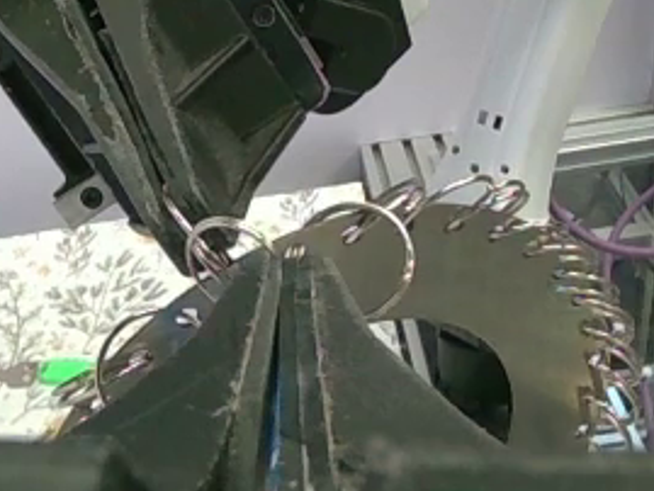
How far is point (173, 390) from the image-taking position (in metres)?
0.090

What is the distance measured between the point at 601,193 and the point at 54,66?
726mm

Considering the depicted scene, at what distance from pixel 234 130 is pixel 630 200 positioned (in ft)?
2.233

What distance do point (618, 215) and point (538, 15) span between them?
354mm

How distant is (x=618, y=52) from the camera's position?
0.867 m

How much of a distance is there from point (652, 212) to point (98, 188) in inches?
26.15

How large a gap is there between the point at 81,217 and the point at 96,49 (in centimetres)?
7.2

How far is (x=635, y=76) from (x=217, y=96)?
75.0 centimetres

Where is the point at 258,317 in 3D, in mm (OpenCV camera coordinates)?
(-8, 8, 113)

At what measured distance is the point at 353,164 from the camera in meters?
0.919

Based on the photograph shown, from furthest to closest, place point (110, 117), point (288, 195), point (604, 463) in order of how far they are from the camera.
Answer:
point (288, 195), point (110, 117), point (604, 463)

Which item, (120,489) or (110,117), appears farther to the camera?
(110,117)

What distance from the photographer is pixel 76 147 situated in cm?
24.3

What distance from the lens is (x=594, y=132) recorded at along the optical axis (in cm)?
88.8

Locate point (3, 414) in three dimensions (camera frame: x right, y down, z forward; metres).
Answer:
(-0.236, 0.122, 0.696)

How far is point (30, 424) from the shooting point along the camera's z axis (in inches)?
27.05

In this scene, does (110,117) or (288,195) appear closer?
(110,117)

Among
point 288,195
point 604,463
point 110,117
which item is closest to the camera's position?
point 604,463

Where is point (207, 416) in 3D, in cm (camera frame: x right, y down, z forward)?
(-1.0, 1.5, 8.4)

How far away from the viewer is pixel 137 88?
180 millimetres

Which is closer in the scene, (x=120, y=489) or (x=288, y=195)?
(x=120, y=489)

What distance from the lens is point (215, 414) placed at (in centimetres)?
8.4

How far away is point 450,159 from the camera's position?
56.4cm
